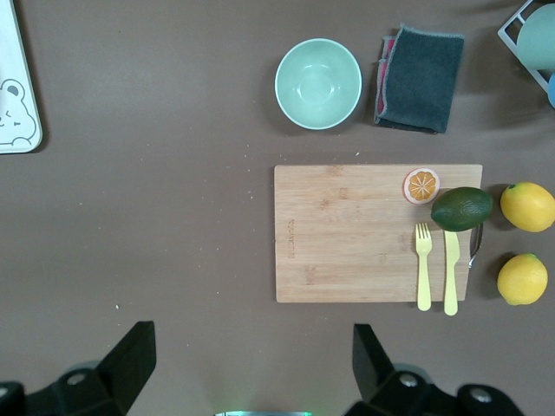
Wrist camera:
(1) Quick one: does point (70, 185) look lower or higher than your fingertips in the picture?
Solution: higher
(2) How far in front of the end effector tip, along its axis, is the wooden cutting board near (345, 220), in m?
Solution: 0.387 meters
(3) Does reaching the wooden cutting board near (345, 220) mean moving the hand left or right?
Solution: right
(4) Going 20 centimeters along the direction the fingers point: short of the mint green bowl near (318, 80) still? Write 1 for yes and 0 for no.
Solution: 1
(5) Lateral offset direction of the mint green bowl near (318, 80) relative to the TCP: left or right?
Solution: right
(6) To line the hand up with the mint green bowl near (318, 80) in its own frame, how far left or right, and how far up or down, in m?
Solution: right: 0.072 meters, then up: 0.212 meters
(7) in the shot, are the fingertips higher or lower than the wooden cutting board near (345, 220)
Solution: lower
